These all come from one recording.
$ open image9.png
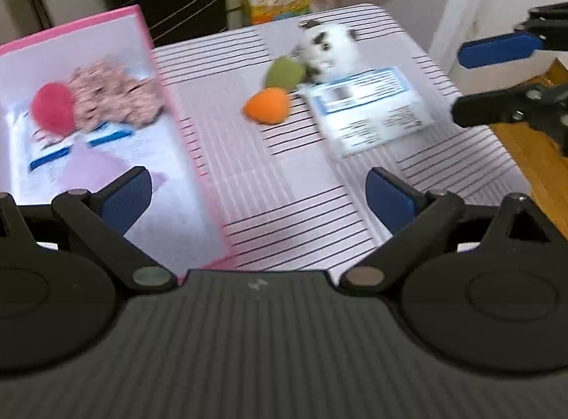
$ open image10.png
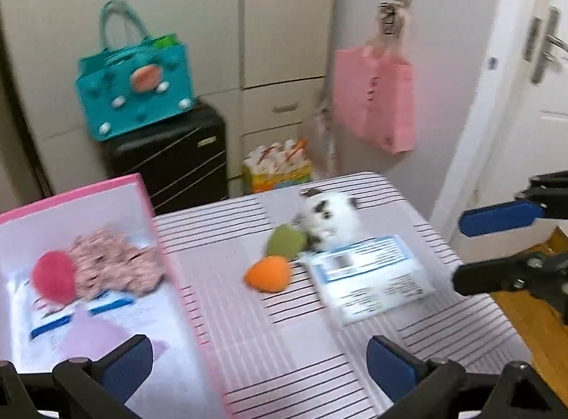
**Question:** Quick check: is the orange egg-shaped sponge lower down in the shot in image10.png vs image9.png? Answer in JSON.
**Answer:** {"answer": "yes"}

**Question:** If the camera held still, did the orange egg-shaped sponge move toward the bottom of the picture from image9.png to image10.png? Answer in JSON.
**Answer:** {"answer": "yes"}

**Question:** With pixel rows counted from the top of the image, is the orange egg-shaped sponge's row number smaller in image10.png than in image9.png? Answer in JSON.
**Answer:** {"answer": "no"}

